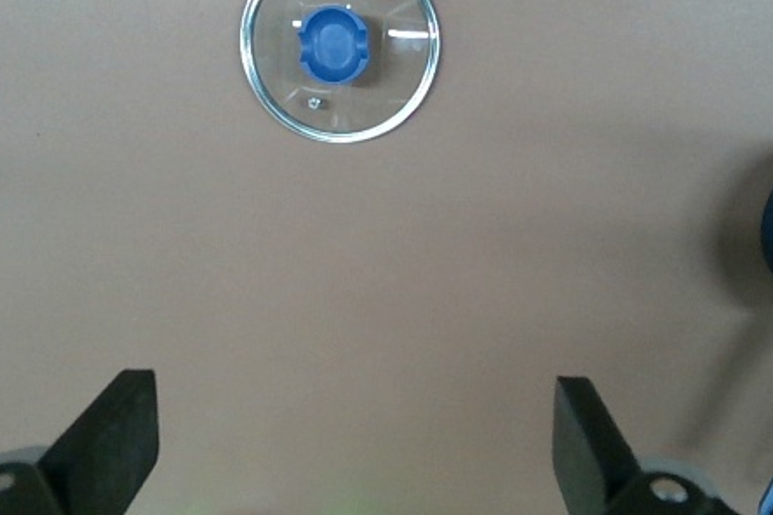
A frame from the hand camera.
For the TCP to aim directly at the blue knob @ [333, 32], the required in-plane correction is 4.2 centimeters to the left and 13.1 centimeters up.
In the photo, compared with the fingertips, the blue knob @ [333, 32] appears higher.
